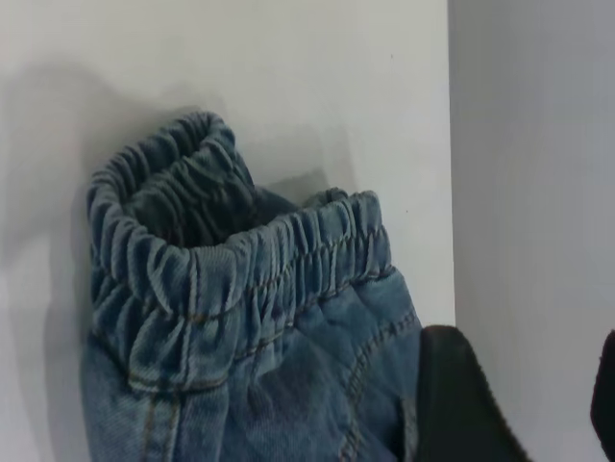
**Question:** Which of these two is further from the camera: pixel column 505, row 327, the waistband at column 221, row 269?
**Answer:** pixel column 505, row 327

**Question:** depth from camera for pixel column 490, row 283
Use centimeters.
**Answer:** 50.2

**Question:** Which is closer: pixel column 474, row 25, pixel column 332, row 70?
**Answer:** pixel column 332, row 70

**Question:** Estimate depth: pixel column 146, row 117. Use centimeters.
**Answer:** 19.8

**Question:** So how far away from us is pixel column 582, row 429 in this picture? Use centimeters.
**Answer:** 12.2

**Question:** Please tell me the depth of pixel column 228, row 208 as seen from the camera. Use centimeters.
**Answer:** 21.1

